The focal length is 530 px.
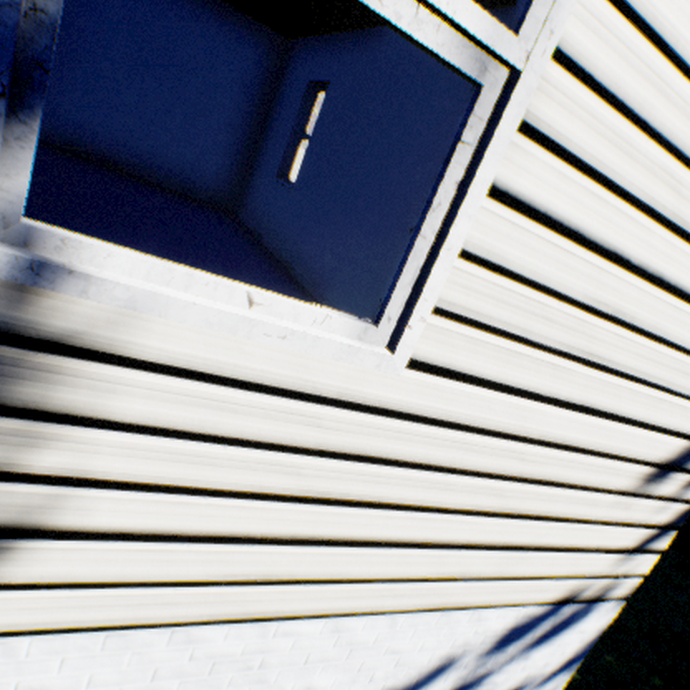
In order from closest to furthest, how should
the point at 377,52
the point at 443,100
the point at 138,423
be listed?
1. the point at 138,423
2. the point at 443,100
3. the point at 377,52

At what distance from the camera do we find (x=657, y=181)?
1577mm

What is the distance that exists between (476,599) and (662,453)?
1.05 meters

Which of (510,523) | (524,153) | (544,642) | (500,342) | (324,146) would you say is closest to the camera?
(524,153)

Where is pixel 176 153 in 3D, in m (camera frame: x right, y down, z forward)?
(-3.03, -3.46, 10.33)

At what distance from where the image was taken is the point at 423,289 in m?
1.41

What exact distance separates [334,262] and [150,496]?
17.5 ft

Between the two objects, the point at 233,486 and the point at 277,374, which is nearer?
the point at 277,374

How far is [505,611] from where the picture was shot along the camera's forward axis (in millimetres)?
2298

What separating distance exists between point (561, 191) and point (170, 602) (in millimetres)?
1631

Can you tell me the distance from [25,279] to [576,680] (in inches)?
344

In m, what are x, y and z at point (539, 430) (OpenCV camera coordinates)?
(0.71, 0.31, 1.85)

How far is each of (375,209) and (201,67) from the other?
5.94m

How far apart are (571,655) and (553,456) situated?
65.0 inches

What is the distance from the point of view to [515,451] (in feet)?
6.07

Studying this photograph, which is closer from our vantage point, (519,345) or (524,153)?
(524,153)

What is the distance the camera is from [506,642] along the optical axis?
95.6 inches

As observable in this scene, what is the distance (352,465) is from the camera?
1594 millimetres

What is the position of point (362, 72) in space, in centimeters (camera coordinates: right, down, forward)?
(26, -342, 706)

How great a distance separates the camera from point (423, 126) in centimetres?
544

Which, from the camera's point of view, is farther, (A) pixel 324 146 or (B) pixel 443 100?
(A) pixel 324 146

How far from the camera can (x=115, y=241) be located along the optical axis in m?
5.49

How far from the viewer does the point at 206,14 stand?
9.68 m
